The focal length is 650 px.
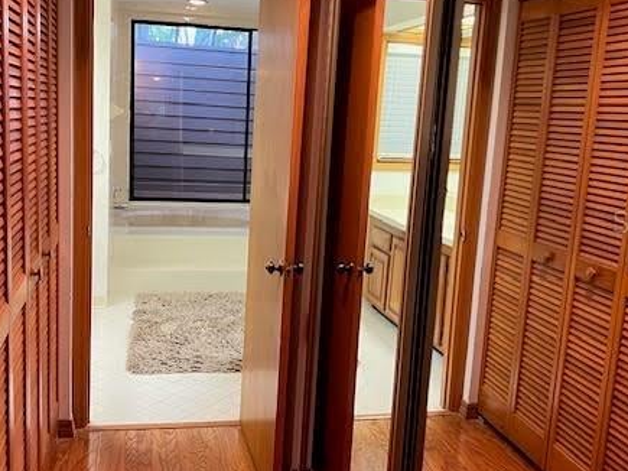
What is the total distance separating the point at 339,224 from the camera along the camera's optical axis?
2257 mm

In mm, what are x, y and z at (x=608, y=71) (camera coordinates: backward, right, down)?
(-1227, 544, -303)

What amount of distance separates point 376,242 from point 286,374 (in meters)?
0.60

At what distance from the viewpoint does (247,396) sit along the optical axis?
2739 millimetres

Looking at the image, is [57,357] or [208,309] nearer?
[57,357]

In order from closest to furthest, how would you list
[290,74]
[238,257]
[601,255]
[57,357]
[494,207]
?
[601,255]
[494,207]
[290,74]
[57,357]
[238,257]

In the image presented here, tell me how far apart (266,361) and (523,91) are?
4.68 feet

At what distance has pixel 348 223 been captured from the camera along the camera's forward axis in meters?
2.18

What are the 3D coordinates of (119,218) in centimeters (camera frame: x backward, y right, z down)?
(-560, -169, -14)

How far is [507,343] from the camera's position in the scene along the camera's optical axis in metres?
1.55

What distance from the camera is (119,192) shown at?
5.89 m

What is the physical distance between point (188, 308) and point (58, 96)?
7.75 ft

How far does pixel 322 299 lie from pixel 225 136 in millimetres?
4123

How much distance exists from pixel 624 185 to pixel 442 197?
43 centimetres

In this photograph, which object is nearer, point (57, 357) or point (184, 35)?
point (57, 357)

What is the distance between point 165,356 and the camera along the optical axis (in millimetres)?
3621

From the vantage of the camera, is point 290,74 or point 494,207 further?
point 290,74

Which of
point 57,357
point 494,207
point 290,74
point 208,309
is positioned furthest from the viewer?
point 208,309

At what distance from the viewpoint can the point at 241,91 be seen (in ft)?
20.2

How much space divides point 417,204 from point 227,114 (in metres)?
4.87

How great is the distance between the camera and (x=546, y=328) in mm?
1444

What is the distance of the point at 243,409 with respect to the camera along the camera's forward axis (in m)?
2.82

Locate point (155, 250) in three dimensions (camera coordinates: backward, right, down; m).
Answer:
(-5.25, -1.29, 0.12)
